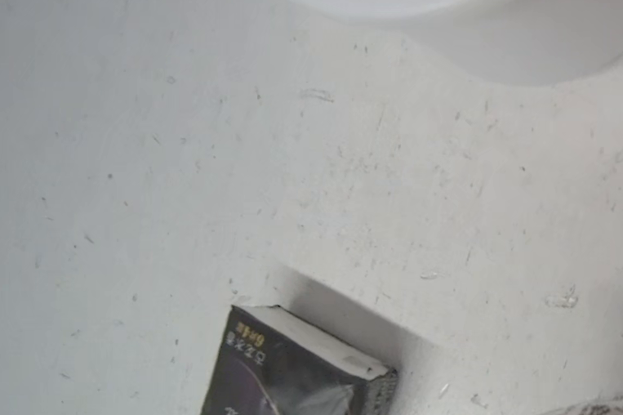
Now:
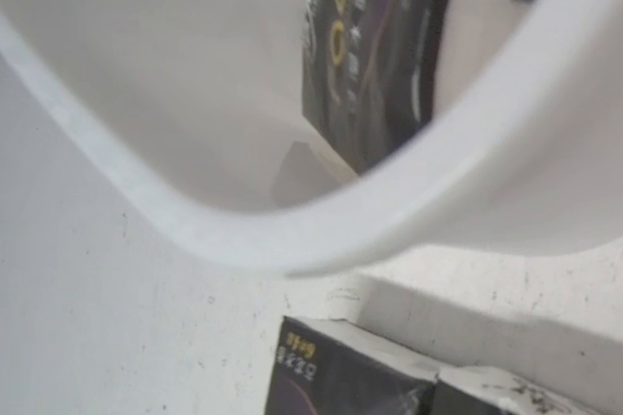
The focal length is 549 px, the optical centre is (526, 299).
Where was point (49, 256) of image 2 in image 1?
out of view
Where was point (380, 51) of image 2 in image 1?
out of view
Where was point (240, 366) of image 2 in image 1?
[203, 148]
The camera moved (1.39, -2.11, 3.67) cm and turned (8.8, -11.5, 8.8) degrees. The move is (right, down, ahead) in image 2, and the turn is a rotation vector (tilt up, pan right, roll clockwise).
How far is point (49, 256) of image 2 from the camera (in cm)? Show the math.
Match in image 1: out of view, so can't triangulate
Depth ≈ 22.4 cm
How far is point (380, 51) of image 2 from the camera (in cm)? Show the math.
Match in image 1: out of view, so can't triangulate
Depth ≈ 8.2 cm
